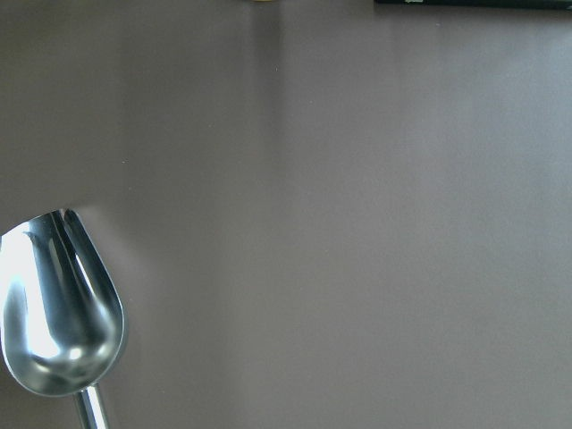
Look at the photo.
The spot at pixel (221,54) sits 356 mm from the camera.
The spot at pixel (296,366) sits 357 mm from the camera.
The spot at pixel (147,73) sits 354 mm from the camera.
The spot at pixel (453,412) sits 361 mm from the camera.
